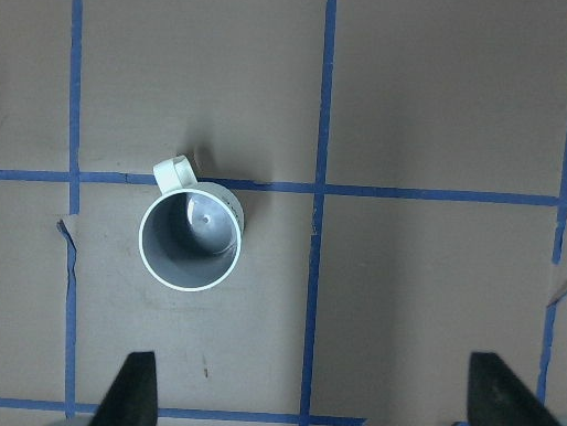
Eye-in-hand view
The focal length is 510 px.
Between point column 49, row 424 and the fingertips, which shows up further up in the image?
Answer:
The fingertips.
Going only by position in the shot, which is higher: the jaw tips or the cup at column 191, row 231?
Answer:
The cup at column 191, row 231.
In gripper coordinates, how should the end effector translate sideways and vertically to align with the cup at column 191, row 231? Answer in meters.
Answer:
Left by 0.09 m, then down by 0.03 m.
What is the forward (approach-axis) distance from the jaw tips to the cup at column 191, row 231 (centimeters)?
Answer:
35 cm.
